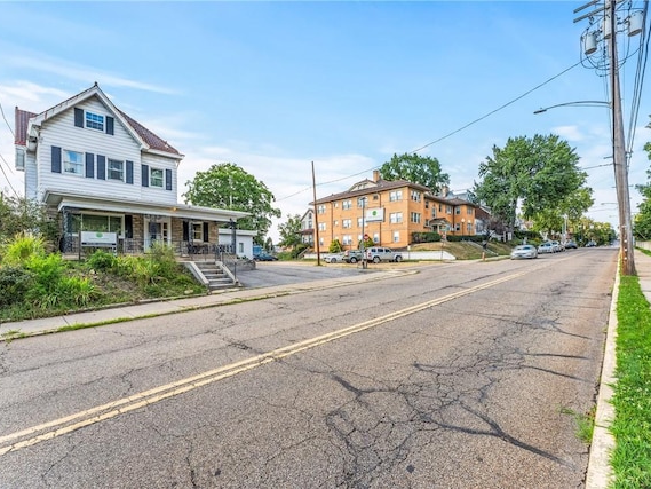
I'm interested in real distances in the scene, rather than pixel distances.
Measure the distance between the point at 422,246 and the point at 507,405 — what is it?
1481 inches

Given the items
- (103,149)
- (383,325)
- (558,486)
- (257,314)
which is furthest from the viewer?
(103,149)

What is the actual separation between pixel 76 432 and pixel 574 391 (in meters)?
5.42

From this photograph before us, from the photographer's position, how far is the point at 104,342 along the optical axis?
247 inches

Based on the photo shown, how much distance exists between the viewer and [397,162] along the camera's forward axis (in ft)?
208

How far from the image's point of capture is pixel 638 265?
20.9m

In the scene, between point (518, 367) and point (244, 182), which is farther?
point (244, 182)

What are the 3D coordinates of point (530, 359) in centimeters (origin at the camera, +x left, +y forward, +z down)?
(-307, 516, 172)

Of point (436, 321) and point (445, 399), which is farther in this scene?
point (436, 321)

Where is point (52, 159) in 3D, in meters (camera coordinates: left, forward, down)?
(13.95, 16.57, -4.31)

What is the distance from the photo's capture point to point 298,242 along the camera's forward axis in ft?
188

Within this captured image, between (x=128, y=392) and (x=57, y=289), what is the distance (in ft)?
25.1

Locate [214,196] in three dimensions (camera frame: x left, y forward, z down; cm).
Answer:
(1491, 4435, -644)

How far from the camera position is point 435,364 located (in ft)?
15.9

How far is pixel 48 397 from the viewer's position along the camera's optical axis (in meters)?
3.88

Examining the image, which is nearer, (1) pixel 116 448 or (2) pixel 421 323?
(1) pixel 116 448

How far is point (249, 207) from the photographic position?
46790mm

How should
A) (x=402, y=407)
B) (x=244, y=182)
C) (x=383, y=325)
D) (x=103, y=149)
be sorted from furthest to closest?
(x=244, y=182), (x=103, y=149), (x=383, y=325), (x=402, y=407)

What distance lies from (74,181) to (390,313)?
18.2 m

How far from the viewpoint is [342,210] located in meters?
49.7

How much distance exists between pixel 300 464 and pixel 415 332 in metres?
4.31

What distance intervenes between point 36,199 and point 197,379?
1807 cm

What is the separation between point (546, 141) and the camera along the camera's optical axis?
47.6 meters
